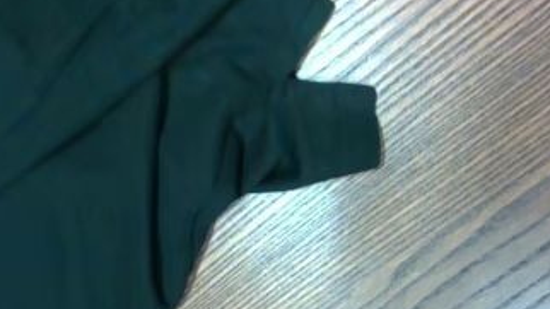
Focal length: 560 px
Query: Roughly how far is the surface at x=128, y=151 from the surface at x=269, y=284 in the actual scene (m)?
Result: ~0.106 m.
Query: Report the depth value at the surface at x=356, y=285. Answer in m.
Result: ~0.288 m.
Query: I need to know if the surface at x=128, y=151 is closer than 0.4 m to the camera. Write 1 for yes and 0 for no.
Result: 1
